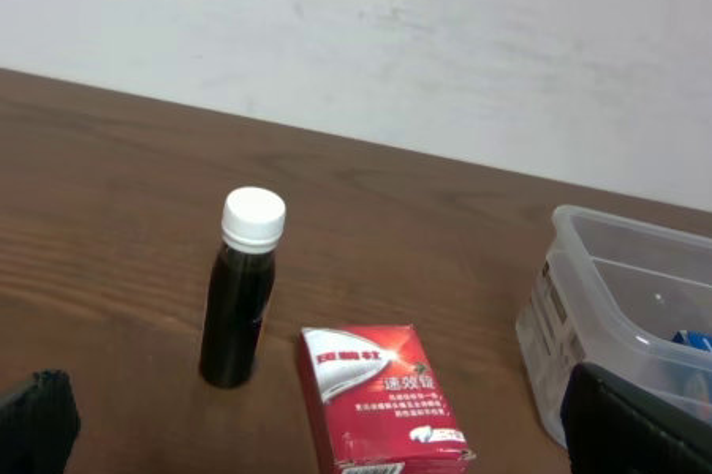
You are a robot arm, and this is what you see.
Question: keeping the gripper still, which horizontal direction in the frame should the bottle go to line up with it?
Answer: Right.

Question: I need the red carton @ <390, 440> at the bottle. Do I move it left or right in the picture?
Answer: Left.

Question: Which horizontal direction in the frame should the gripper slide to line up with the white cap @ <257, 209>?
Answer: Left.

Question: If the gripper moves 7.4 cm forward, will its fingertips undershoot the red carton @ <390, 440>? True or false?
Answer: True.

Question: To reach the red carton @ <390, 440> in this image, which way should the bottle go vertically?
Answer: Down.

